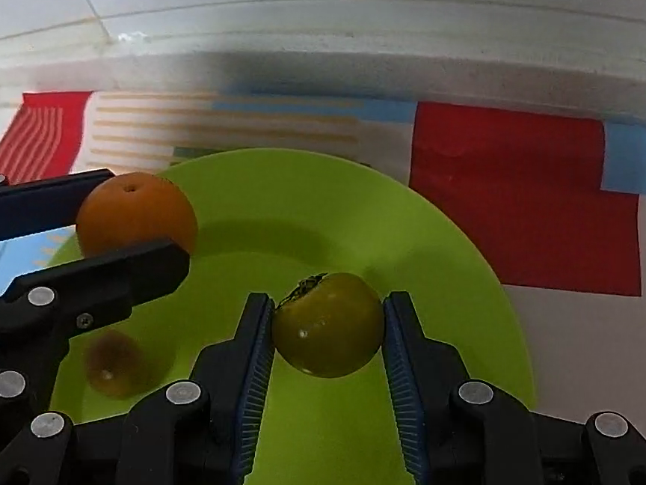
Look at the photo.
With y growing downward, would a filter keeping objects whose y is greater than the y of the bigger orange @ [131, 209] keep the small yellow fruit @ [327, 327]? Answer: yes
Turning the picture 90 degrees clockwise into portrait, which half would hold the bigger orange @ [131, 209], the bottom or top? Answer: top
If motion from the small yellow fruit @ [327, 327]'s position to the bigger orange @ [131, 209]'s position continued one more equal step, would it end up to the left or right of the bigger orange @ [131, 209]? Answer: left
